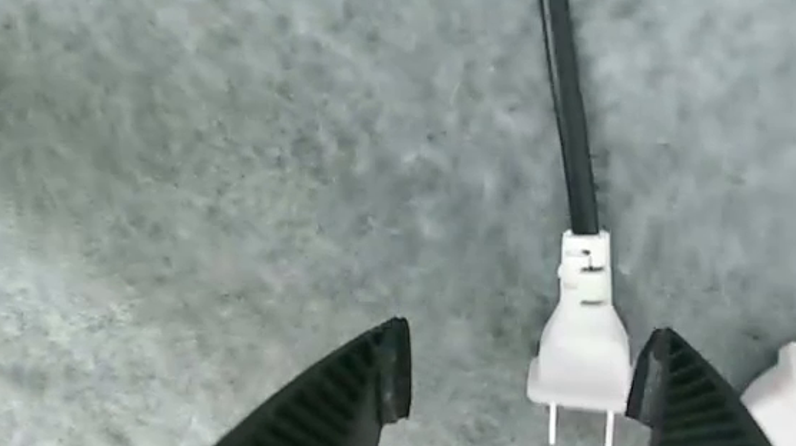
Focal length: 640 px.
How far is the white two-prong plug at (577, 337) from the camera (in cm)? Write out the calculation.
Real size: about 1.9 cm
Edge pixels: (543, 329), (629, 350)
Size in pixels = sqrt((629 - 543)^2 + (350 - 329)^2) = 89 px
Distance from the camera = focal length * real size / size in pixels = 640 * 1.9 / 89 = 13.7 cm
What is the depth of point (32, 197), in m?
0.178
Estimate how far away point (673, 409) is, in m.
0.103
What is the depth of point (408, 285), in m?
0.156
